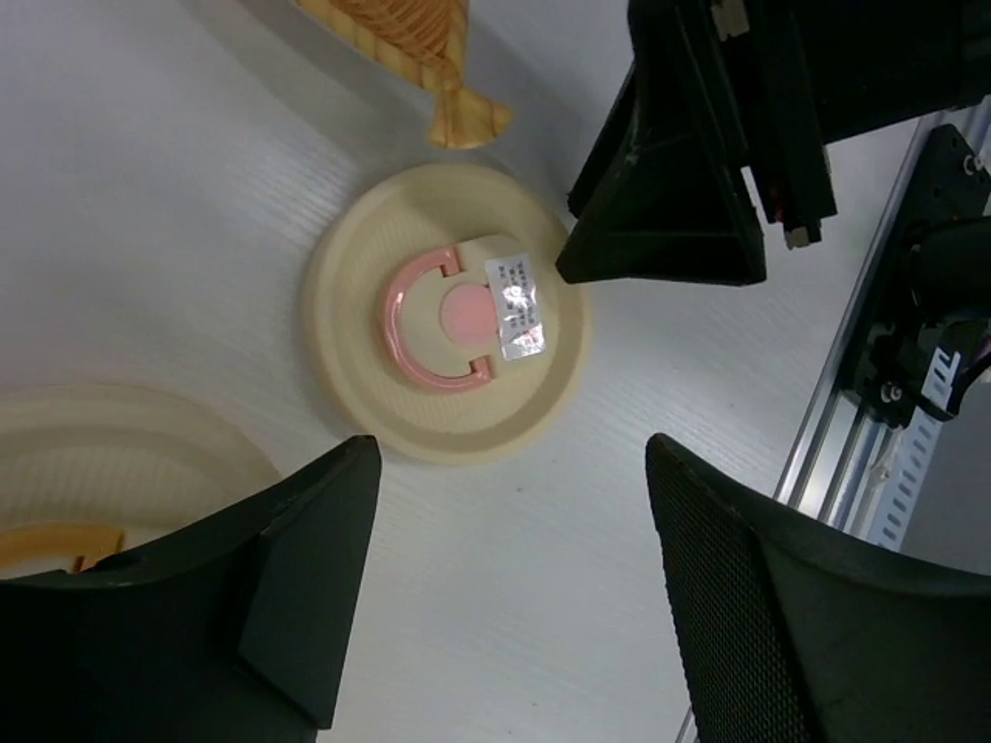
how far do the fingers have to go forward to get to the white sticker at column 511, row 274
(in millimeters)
about 102 mm
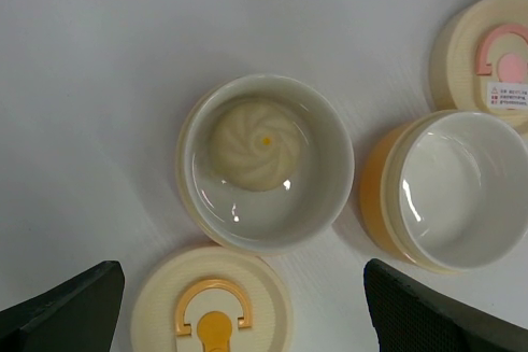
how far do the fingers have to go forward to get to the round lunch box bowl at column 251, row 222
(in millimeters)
about 108 mm
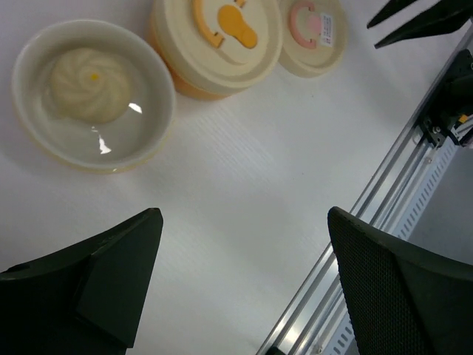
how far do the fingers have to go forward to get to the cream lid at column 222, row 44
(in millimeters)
about 162 mm
